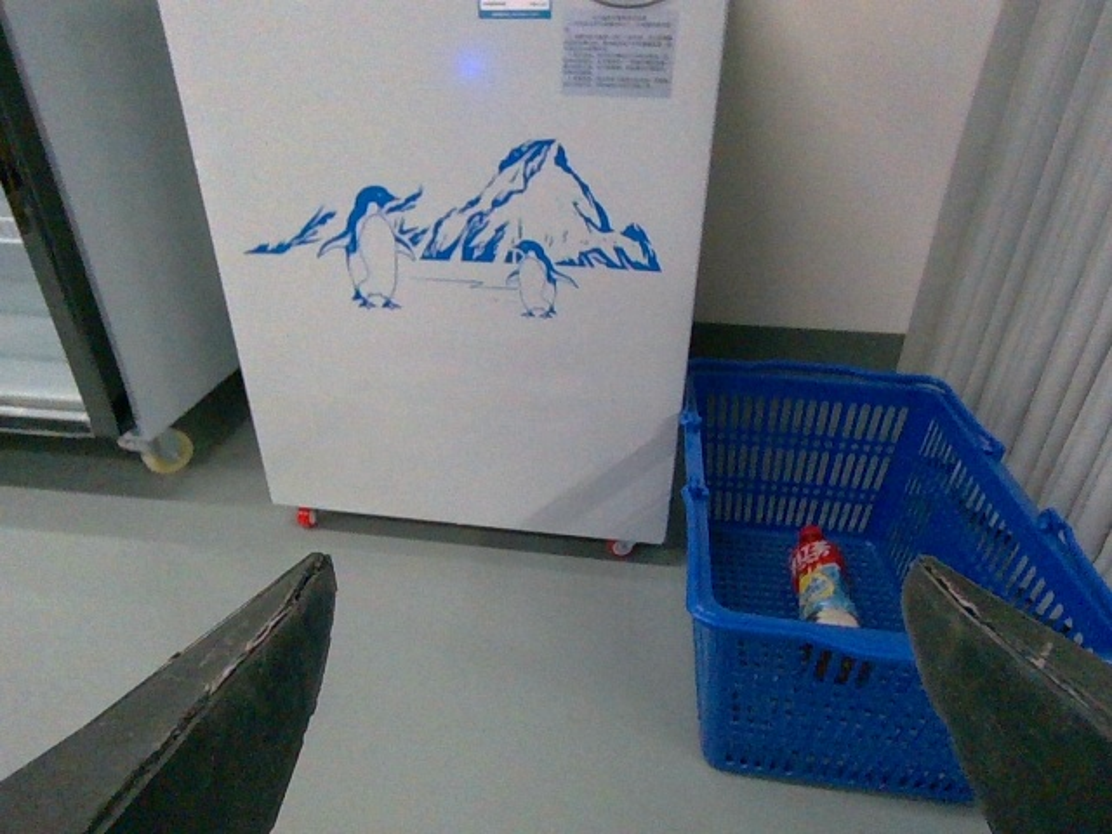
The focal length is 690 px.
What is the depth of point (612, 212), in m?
0.670
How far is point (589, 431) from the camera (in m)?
0.799
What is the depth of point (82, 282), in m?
0.784
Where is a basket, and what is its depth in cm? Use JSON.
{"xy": [834, 713], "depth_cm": 58.8}
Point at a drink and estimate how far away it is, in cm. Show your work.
Pixel: (820, 577)
Endpoints: (794, 586), (841, 574)
Apparent size = sqrt((841 - 794)^2 + (586 - 574)^2) = 49 px
True size ≈ 5.4 cm
Depth = focal length * true size / apparent size = 690 * 5.4 / 49 = 76.0 cm
